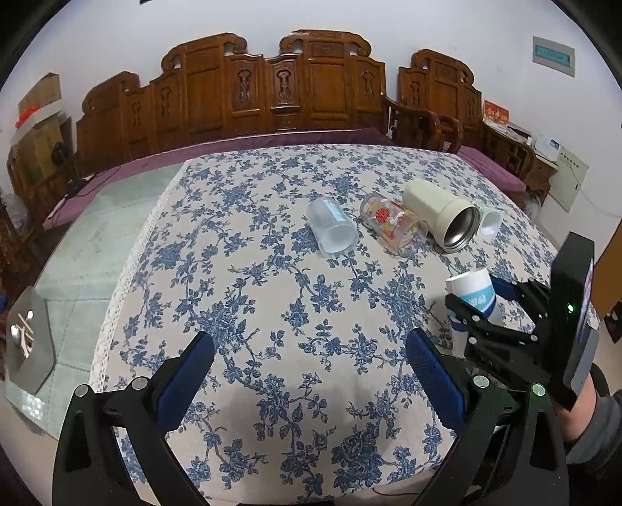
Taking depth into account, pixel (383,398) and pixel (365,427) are 3.6 centimeters apart.
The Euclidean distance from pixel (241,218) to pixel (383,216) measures 24.6 centimeters.
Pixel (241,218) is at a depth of 41.6 centimeters.
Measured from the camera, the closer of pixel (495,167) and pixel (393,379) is pixel (393,379).
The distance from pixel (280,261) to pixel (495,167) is 140.1 centimeters.
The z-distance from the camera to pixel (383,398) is 21.1 centimeters.
